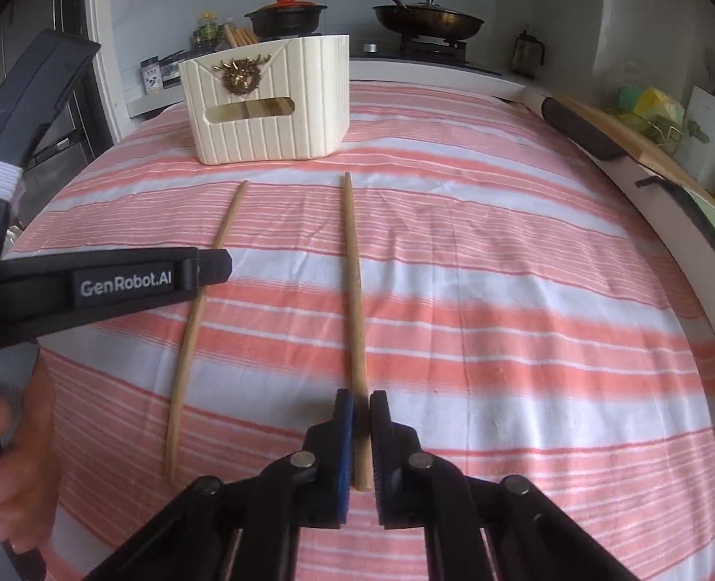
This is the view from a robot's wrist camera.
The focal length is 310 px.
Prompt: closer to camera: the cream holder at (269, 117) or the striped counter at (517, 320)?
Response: The striped counter

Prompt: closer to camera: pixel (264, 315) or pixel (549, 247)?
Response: Pixel (264, 315)

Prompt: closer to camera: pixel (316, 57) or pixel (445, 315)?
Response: Pixel (445, 315)

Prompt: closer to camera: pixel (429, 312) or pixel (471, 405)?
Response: Pixel (471, 405)

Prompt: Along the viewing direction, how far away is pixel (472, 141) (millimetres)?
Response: 325 millimetres

